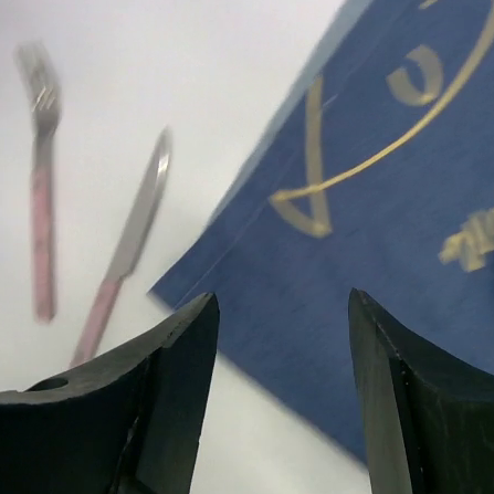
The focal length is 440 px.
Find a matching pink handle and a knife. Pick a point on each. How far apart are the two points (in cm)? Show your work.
Matching pink handle: pixel (42, 207), depth ≈ 33.9 cm
Knife: pixel (139, 220), depth ≈ 32.4 cm
Difference across the image ≈ 8.3 cm
Depth difference = 33.9 − 32.4 = 1.5 cm
Distance = √(difference across the image² + depth difference²) = √(8.3² + 1.5²) = 8.4 cm
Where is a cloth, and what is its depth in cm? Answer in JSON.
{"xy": [380, 192], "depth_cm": 29.2}
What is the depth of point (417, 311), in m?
0.279
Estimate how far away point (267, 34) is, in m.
0.328
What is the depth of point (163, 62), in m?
0.340
